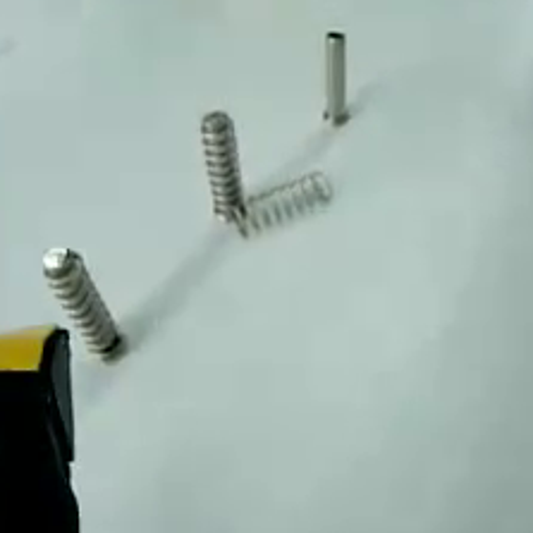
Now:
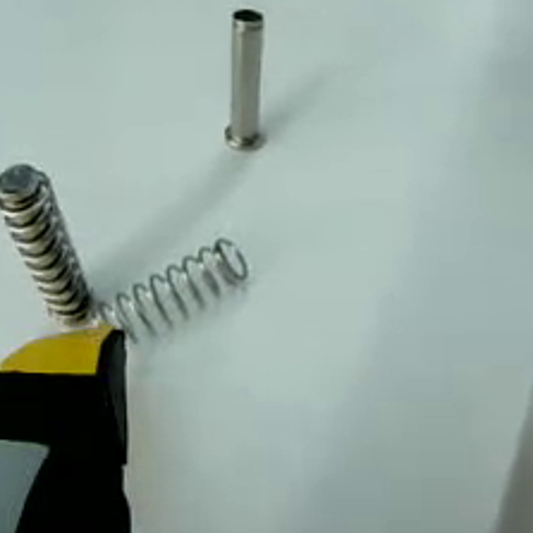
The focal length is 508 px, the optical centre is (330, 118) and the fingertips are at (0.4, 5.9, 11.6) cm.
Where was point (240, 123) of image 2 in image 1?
[333, 107]
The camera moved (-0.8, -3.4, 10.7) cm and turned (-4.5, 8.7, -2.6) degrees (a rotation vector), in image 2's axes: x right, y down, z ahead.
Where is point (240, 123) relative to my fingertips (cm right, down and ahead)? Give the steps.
Same point in image 1: (333, 107)
Lens distortion: small
Corrected for the turn = (333, 107) rotated by (4.5, -8.7, 2.6) degrees = (257, 65)
Parallax in y = 65 − 123 = -58 px
Pixels from centre = 65 − 118 = -53 px
Depth = (focal length × move down − pixels from centre × move ahead) / parallax = (508 × (-3.4) − (-53) × 10.7) / (-58) = (-1727.2 − (-567.1)) / (-58) = -1160.1 / (-58) = 20.0 cm
Right of the camera = (x − centre x) × depth / focal length = (240 − 330) × 20.0 / 508 = -3.5 cm
Down from the camera = (y − centre y) × depth / focal length = (123 − 118) × 20.0 / 508 = 0.2 cm
Offset = (right, down, depth) − fingertips = (-3.5, 0.2, 20.0) − (0.4, 5.9, 11.6) = (-3.9, -5.7, 8.4) cm
If I closed now, would that point be between the fingertips? no
